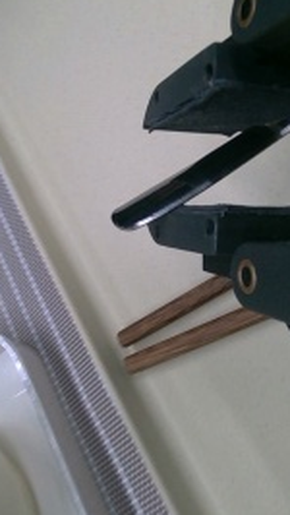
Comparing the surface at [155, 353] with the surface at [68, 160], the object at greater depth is the surface at [68, 160].
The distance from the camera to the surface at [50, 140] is 20.7 centimeters.
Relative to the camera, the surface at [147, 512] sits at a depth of 16.5 centimeters.
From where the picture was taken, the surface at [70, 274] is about 18.6 centimeters away.
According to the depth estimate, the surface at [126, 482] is 17.2 centimeters from the camera.
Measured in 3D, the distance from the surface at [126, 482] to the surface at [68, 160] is 13.9 centimeters.
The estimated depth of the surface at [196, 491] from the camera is 14.9 centimeters.
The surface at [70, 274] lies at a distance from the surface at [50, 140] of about 7.0 centimeters.
